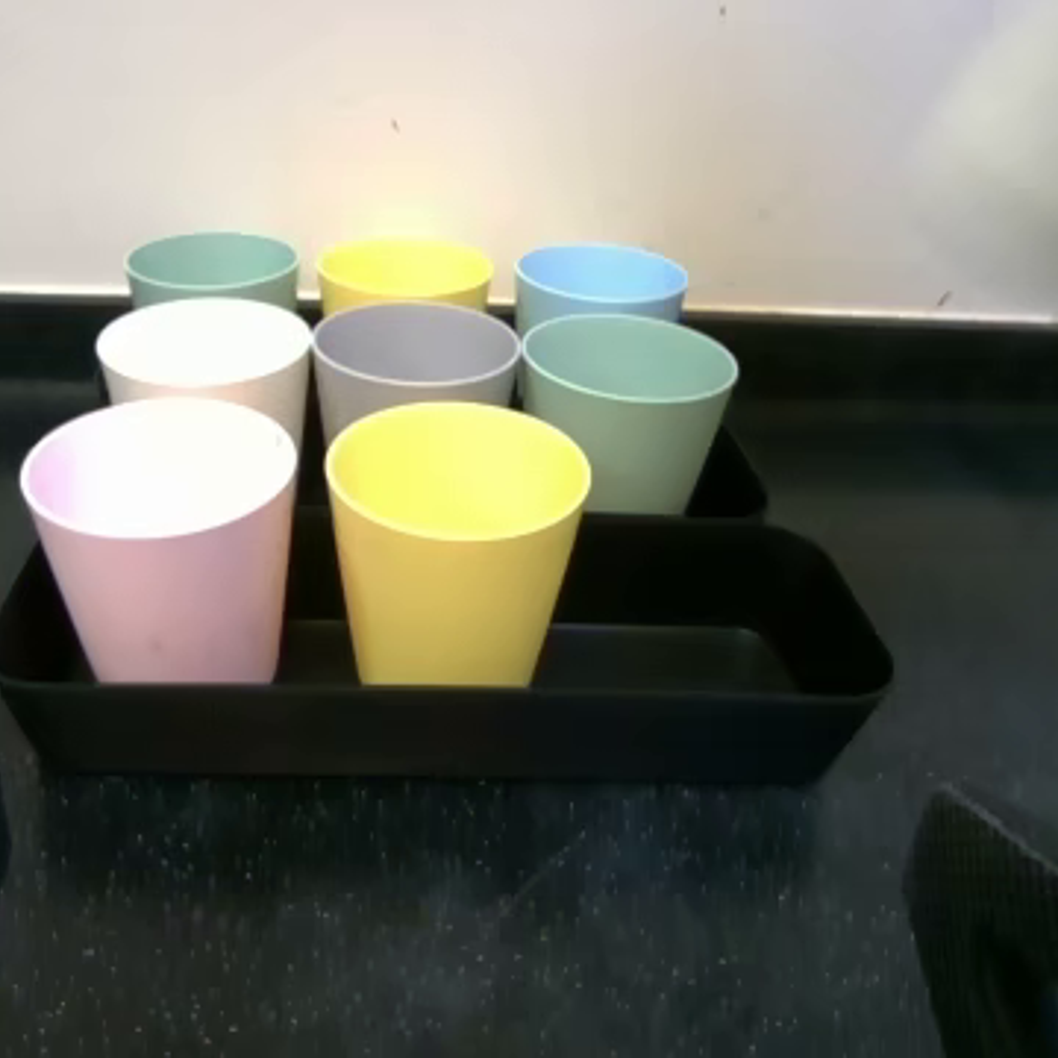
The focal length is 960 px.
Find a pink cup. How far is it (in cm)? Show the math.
Pixel: (157, 474)
Edge pixels: (158, 401), (158, 680)
Size in the image = 680 - 401 = 279 px
Real size ~ 8.4 cm
Depth = focal length * real size / size in the image = 960 * 8.4 / 279 = 28.9 cm
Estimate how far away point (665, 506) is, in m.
0.347
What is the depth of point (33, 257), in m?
0.492
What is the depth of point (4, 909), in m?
0.246
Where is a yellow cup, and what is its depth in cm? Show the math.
Pixel: (459, 480)
Edge pixels: (458, 404), (458, 683)
Size in the image = 683 - 404 = 279 px
Real size ~ 8.6 cm
Depth = focal length * real size / size in the image = 960 * 8.6 / 279 = 29.6 cm
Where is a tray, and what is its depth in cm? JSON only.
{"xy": [700, 715], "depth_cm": 26.4}
